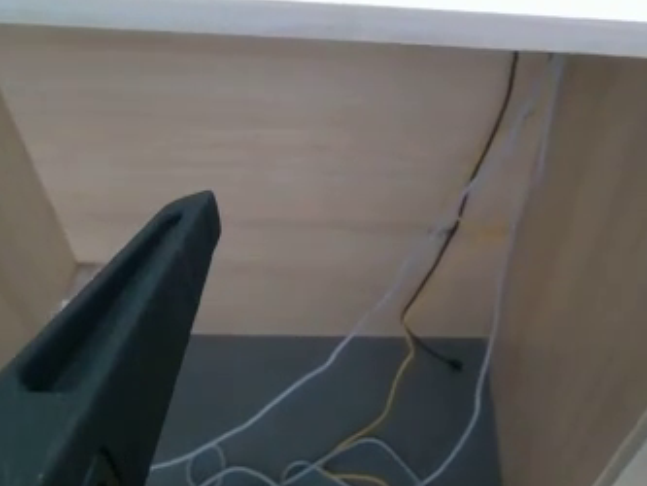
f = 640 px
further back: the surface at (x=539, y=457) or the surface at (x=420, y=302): the surface at (x=420, y=302)
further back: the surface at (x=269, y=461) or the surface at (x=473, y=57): the surface at (x=269, y=461)
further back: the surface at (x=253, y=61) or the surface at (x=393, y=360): the surface at (x=393, y=360)
